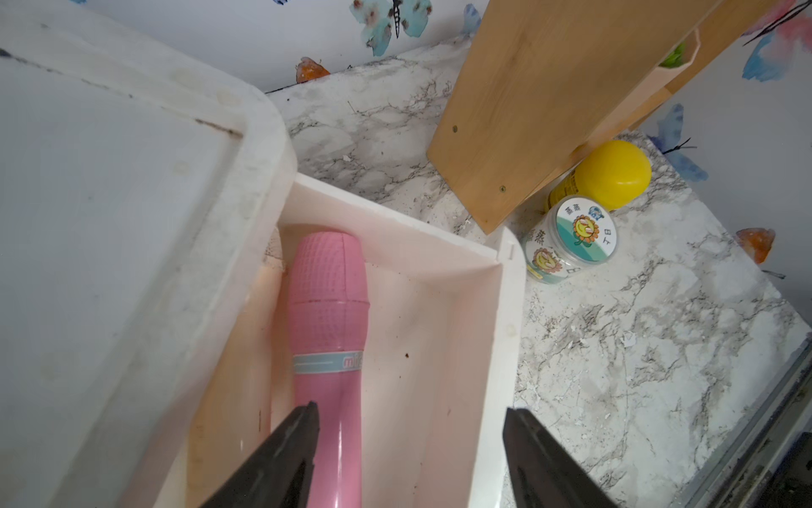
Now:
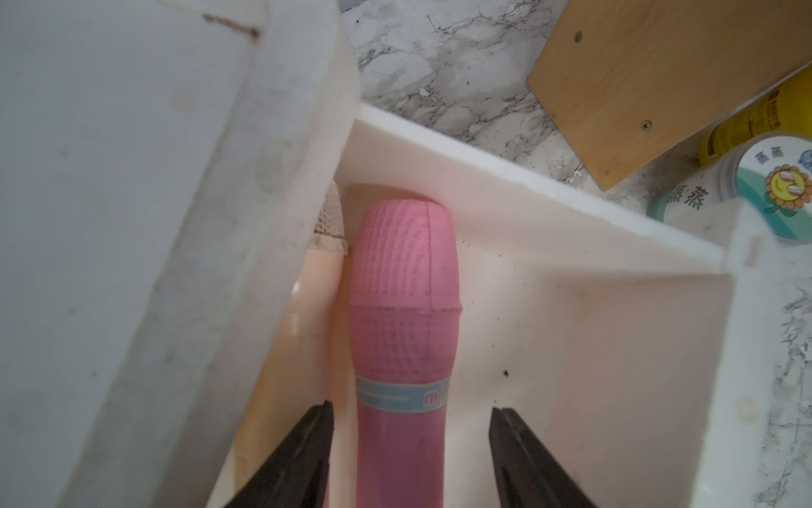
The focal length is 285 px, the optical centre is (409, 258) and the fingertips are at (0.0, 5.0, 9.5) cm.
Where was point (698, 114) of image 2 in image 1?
[528, 183]
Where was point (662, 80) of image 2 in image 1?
[504, 161]
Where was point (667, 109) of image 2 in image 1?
[512, 178]
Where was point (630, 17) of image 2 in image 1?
[480, 122]
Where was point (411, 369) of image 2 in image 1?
[333, 341]
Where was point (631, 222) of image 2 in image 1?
[452, 238]
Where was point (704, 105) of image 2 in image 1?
[530, 177]
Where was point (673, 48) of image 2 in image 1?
[505, 143]
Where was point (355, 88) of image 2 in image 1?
[294, 164]
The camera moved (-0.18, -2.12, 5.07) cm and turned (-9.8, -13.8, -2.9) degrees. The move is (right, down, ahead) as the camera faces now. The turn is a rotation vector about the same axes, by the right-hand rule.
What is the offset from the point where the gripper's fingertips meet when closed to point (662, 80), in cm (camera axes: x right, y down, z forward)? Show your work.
In image 1: (504, 161)
Lens distortion: small
With the camera's turn undone = (504, 161) rotated by (9.8, 13.8, 2.9) degrees = (609, 93)
Shift in x = 609 - 662 = -53 px
Pixels from centre = 609 - 409 = 200 px
Depth = (focal length · move right - pixels from centre · move ahead) / shift = (285 · (-0.18) - 200 · 5.07) / (-53) = (-51.3 - 1014) / (-53) = -1065.3 / (-53) = 20.1 cm
Right of the camera ≈ 18.0 cm
Down from the camera ≈ -11.9 cm
Offset = (right, down, depth) - fingertips = (18.0, -11.9, 20.1) - (0.0, 5.0, 9.5) = (18.0, -16.9, 10.6) cm
Is that point where the fingertips would close? no
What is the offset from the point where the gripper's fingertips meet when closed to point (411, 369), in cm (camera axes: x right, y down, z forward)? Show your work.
In image 1: (333, 341)
Lens distortion: small
With the camera's turn undone = (333, 341) rotated by (9.8, 13.8, 2.9) degrees = (402, 286)
Shift in y = 286 - 369 = -83 px
Pixels from centre = 286 - 258 = 28 px
Depth = (focal length · move down - pixels from centre · move ahead) / shift = (285 · (-2.12) - 28 · 5.07) / (-83) = (-604.2 - 141.96) / (-83) = -746.16 / (-83) = 9.0 cm
Right of the camera ≈ 0.1 cm
Down from the camera ≈ 3.3 cm
Offset = (right, down, depth) - fingertips = (0.1, 3.3, 9.0) - (0.0, 5.0, 9.5) = (0.1, -1.7, -0.5) cm
Is that point where the fingertips would close? no
